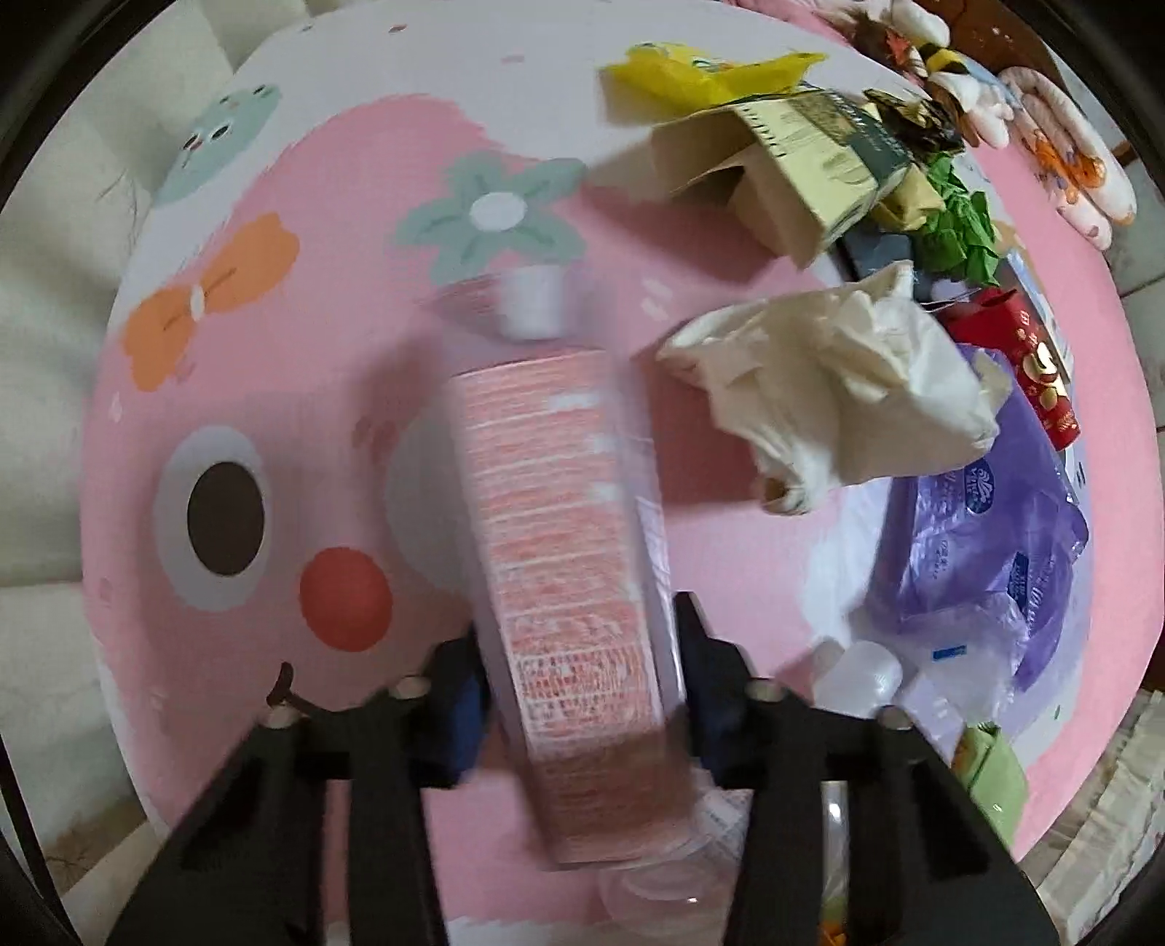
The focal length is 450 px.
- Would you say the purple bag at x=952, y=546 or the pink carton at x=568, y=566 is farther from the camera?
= purple bag
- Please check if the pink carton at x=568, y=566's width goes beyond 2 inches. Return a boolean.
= False
